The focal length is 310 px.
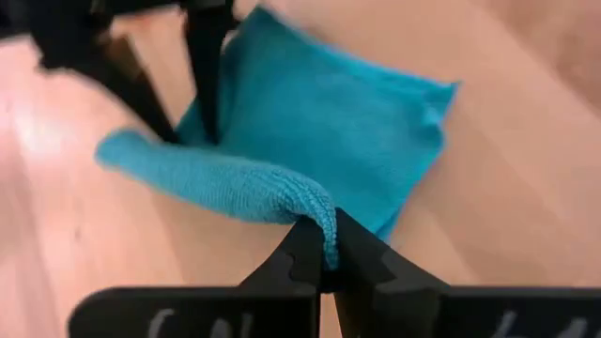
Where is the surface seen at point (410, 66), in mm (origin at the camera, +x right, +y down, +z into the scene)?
(64, -61, 179)

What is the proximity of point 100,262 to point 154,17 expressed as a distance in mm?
190

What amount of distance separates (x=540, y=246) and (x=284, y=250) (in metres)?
0.14

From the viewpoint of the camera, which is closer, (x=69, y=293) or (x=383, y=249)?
(x=383, y=249)

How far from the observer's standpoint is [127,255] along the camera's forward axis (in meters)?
0.20

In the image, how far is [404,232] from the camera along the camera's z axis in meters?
0.16

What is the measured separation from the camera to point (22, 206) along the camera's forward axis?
9.25 inches

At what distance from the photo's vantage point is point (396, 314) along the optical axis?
1.95 inches

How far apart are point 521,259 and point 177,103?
0.741ft

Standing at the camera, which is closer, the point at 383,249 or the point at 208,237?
the point at 383,249

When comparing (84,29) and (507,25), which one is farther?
(507,25)

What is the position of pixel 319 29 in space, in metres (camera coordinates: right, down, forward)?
(0.011, -0.092, 0.201)

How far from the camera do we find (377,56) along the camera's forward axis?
0.610 feet

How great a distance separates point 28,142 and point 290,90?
226mm

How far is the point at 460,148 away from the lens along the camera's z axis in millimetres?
162

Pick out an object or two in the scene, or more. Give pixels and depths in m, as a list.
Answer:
- turquoise towel [310, 131]: 0.185 m

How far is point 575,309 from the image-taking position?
0.118ft

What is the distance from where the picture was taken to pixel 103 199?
0.708 feet
